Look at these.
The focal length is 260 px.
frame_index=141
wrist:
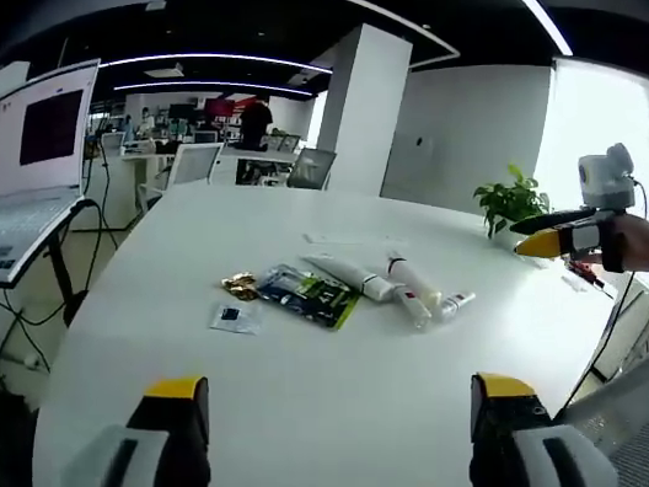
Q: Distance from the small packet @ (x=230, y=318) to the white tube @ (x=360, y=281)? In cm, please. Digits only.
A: 22
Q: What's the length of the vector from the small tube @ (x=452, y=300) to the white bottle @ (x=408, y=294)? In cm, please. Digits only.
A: 9
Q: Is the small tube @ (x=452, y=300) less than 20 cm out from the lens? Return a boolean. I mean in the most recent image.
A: False
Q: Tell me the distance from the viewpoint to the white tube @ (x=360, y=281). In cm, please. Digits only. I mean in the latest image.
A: 43
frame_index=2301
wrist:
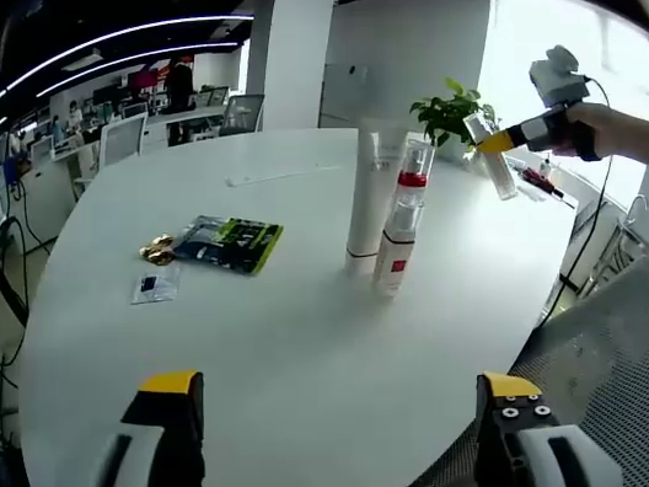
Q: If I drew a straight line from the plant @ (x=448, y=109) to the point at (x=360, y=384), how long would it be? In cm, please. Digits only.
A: 103
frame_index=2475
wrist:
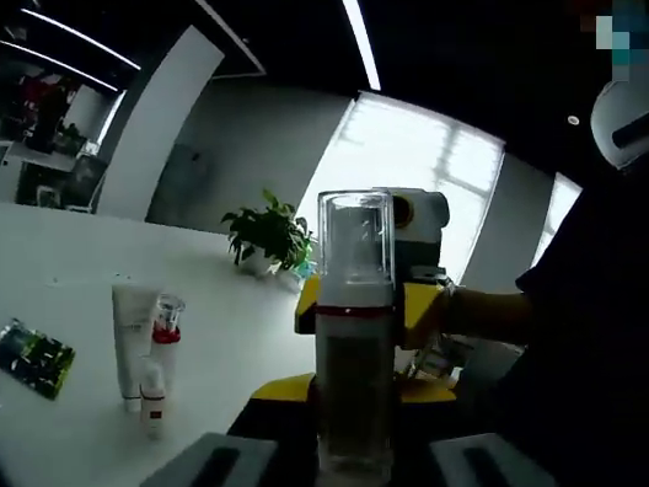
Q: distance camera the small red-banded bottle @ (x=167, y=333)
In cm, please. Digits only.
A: 26
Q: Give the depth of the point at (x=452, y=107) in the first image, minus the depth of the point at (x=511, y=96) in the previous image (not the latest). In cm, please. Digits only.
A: 124
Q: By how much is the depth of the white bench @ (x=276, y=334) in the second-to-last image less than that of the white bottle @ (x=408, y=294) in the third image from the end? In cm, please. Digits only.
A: 16
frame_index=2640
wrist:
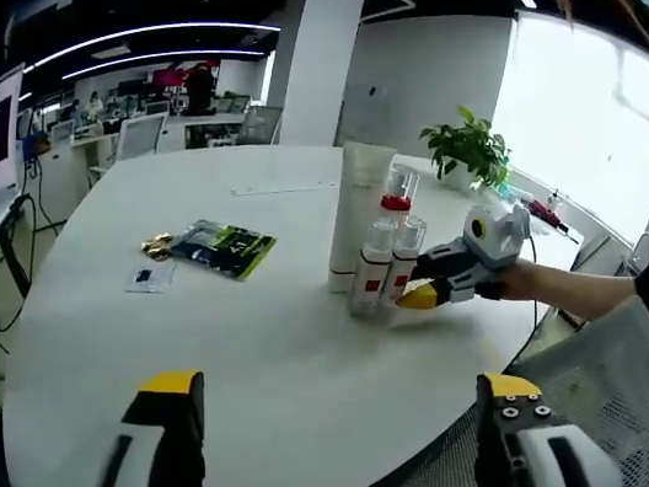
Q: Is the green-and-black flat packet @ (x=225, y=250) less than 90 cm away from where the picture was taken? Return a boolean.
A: True
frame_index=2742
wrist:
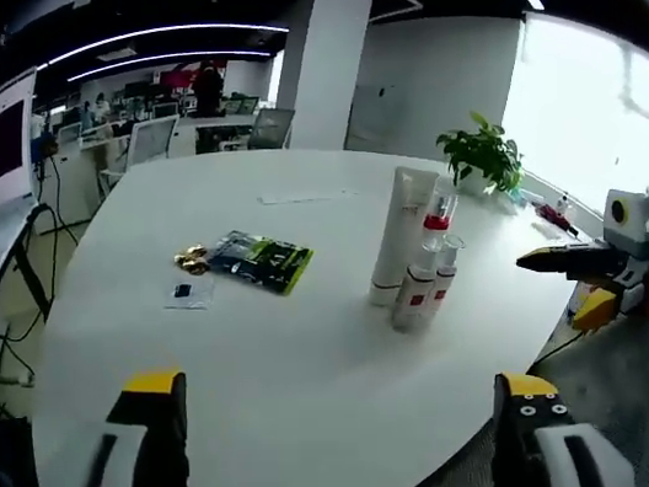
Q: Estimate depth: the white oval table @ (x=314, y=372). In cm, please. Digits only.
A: 24
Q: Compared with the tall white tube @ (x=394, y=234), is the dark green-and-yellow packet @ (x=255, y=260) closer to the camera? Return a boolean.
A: False
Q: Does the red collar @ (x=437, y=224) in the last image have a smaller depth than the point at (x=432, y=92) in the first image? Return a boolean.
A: True
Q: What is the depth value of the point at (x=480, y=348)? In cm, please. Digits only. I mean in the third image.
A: 142
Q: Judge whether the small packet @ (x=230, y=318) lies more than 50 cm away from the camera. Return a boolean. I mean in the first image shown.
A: False
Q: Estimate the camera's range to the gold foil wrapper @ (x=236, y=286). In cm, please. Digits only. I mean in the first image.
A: 39
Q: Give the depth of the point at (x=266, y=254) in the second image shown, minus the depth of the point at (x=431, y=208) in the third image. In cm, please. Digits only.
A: 14
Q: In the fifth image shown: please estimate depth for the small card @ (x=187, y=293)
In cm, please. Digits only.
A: 31
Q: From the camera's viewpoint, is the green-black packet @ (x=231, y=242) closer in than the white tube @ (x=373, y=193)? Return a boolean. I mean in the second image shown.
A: False
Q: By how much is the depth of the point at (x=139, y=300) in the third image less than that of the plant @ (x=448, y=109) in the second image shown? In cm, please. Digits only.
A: 63
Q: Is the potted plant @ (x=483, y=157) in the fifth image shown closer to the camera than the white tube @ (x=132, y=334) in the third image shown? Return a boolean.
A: False
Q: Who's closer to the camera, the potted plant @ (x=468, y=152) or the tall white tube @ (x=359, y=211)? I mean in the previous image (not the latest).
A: tall white tube
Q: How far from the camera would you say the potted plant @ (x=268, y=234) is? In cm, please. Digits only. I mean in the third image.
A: 105
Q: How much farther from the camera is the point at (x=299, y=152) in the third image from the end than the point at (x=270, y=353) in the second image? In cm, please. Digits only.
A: 254
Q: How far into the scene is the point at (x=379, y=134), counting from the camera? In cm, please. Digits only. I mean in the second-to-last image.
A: 320
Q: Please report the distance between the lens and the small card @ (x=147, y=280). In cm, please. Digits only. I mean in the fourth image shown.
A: 29
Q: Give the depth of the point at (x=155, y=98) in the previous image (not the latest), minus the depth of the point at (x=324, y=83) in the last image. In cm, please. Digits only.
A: 74
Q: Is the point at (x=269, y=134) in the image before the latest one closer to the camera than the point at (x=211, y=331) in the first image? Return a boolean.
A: False
